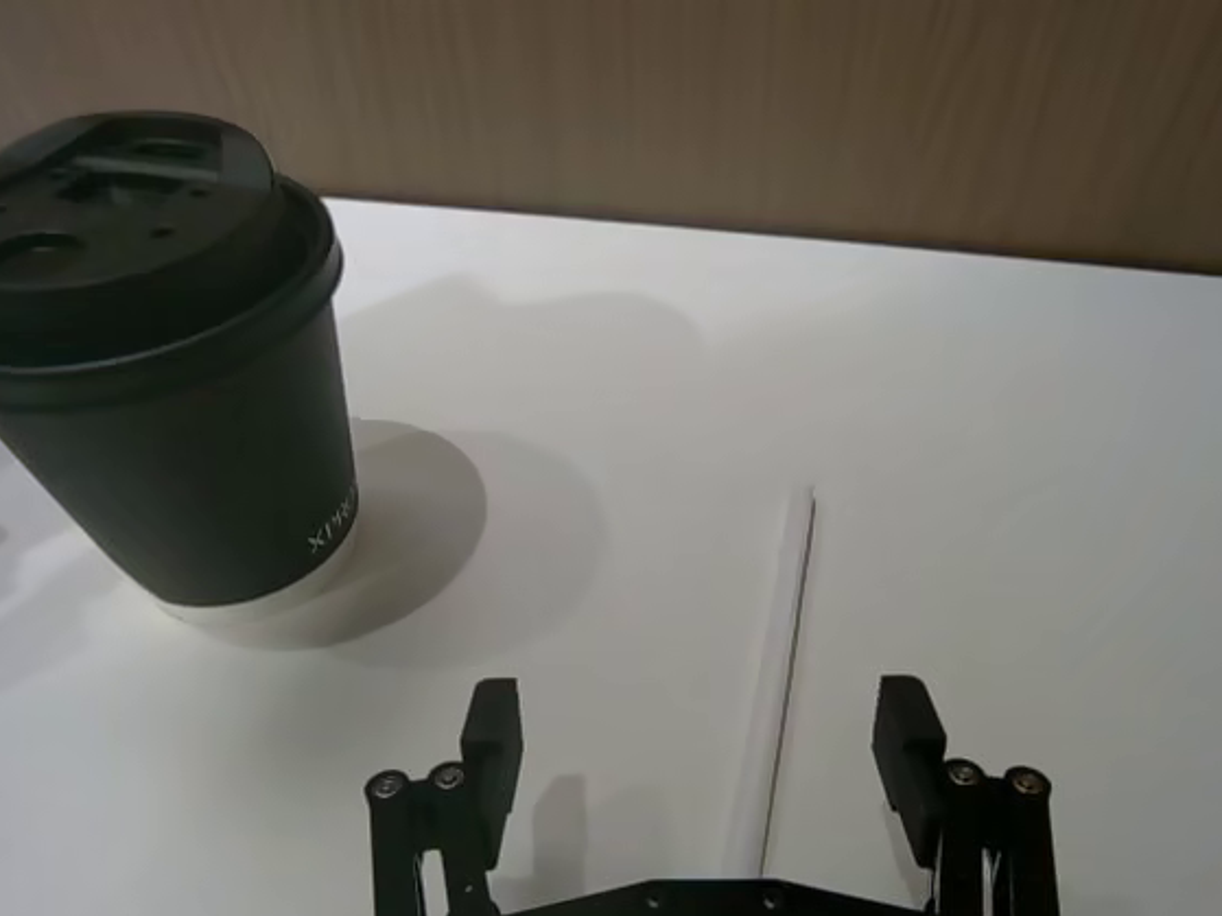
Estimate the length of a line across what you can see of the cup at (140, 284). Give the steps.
Actual size ~ 11.7 cm
Opposite edges: (130, 111), (158, 596)
Size in the image = sqrt((158 - 130)**2 + (596 - 111)**2) = 486 px
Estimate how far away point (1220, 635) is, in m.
0.241
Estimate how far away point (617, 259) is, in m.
0.381
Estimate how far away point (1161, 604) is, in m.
0.248
